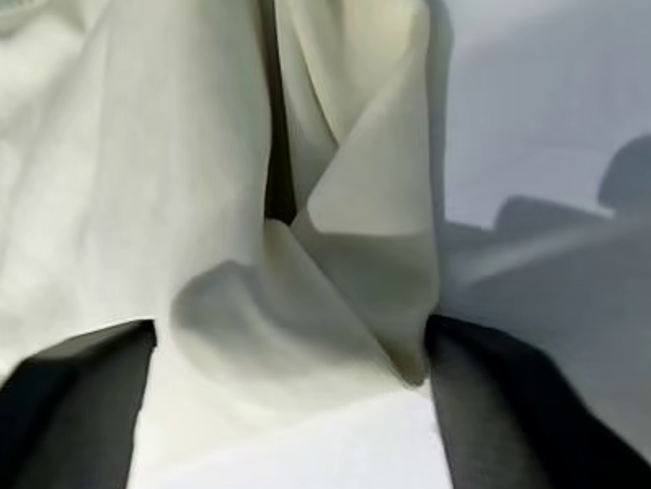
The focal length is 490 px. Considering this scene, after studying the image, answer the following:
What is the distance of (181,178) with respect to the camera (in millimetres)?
114

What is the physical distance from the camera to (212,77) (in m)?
0.113

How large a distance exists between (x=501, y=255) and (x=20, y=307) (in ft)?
0.623

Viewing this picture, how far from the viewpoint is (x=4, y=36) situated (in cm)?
20.8

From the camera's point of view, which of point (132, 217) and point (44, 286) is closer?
point (132, 217)

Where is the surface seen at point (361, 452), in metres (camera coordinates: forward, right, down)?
(0.107, 0.008, 0.048)

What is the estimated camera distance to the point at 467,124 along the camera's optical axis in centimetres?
9.9

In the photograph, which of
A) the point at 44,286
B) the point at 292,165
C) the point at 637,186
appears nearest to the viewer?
the point at 637,186

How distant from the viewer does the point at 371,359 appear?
0.089 metres

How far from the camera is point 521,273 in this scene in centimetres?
9.2

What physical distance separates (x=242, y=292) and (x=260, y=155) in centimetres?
2.9

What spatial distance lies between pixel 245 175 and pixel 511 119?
5.3cm

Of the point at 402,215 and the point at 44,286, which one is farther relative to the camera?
the point at 44,286

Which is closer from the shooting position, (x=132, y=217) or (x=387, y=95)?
(x=387, y=95)

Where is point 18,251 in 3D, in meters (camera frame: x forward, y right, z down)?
(0.200, -0.123, 0.003)

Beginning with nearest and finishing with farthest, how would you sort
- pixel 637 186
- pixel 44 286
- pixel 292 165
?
pixel 637 186 → pixel 292 165 → pixel 44 286

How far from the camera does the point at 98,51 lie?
169 mm

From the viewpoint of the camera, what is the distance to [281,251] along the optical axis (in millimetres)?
102

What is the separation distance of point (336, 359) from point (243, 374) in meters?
0.024

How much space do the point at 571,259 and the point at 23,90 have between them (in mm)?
209

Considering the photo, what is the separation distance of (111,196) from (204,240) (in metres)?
0.046

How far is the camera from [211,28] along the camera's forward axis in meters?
0.115

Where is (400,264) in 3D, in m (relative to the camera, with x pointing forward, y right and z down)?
(0.093, 0.014, 0.004)
